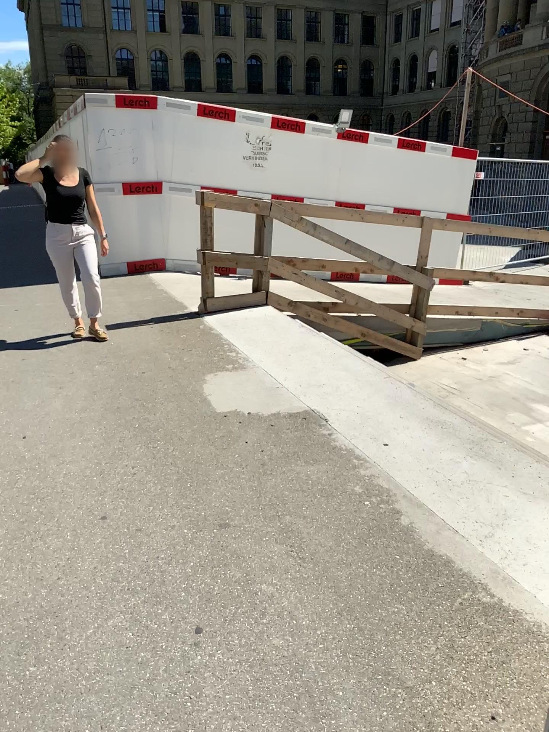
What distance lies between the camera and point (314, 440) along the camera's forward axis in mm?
3078

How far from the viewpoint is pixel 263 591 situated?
79.6 inches

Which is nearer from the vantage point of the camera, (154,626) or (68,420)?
(154,626)

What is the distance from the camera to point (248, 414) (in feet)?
11.2

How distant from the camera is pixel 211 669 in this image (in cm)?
172

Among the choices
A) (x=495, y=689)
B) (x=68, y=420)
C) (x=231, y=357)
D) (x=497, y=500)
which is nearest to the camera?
(x=495, y=689)

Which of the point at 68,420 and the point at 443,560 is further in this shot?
the point at 68,420

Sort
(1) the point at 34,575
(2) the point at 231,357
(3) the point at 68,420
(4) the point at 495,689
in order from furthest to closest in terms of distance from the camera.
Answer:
(2) the point at 231,357 > (3) the point at 68,420 > (1) the point at 34,575 > (4) the point at 495,689

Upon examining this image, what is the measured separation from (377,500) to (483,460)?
622mm

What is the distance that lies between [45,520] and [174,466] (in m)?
0.63

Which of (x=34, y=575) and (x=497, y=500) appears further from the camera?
(x=497, y=500)

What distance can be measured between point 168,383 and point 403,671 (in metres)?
2.55

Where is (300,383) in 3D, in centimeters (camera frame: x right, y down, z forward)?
(15, 12, 382)

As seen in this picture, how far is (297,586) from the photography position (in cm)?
204

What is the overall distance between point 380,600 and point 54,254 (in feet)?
12.8

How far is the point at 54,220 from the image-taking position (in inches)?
186

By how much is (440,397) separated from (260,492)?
1421 mm

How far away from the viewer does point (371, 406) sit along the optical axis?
345 centimetres

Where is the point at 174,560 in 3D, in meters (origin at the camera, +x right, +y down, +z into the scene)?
(-0.36, 0.71, 2.19)

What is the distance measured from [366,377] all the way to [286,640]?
2.26 m

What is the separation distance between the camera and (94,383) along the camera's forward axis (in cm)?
394

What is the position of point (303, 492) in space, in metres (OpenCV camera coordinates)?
(0.12, 0.55, 2.62)

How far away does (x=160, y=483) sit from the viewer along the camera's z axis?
8.92ft
